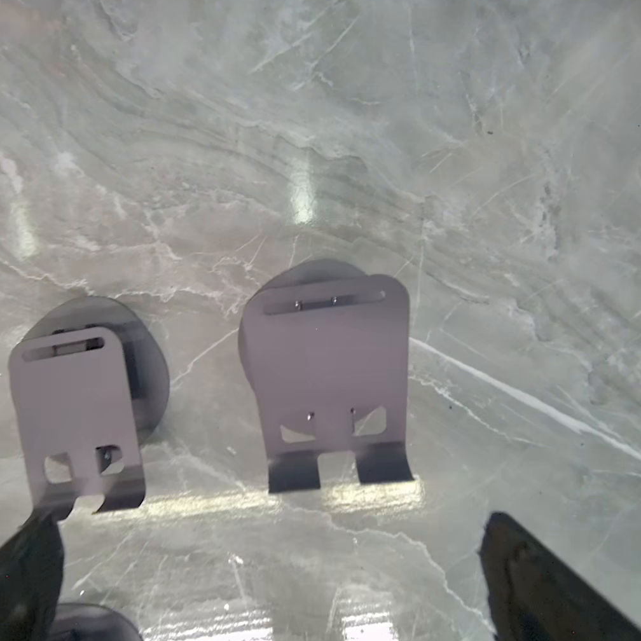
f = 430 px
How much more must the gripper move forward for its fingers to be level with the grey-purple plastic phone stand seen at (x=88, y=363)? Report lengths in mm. 114
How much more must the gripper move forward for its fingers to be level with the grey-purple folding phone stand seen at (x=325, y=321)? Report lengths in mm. 71
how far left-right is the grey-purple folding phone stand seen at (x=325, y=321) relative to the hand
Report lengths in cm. 1.8 to the right
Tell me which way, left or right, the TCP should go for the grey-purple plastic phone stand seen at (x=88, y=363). left
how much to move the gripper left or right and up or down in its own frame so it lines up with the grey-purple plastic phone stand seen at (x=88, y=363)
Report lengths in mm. 94 to the left, then 38 down
